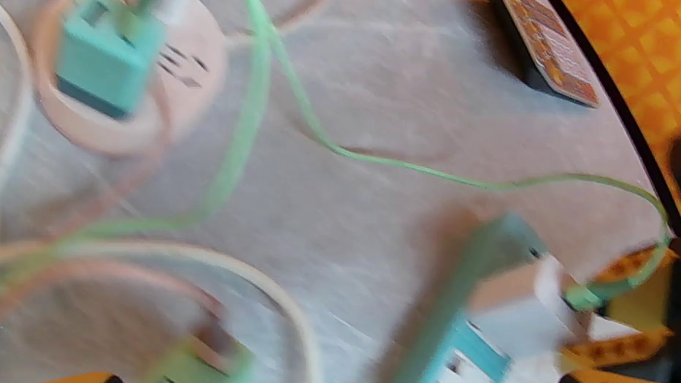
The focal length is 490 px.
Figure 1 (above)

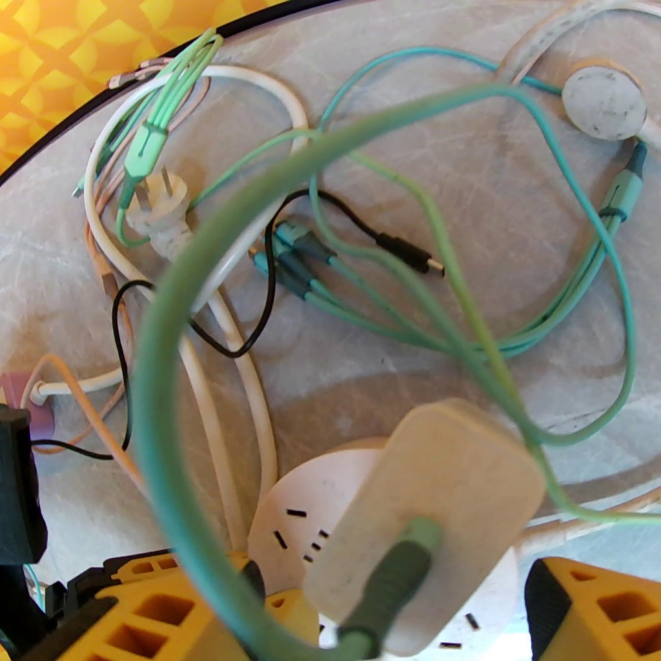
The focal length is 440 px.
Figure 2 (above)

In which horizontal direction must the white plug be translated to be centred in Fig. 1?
left

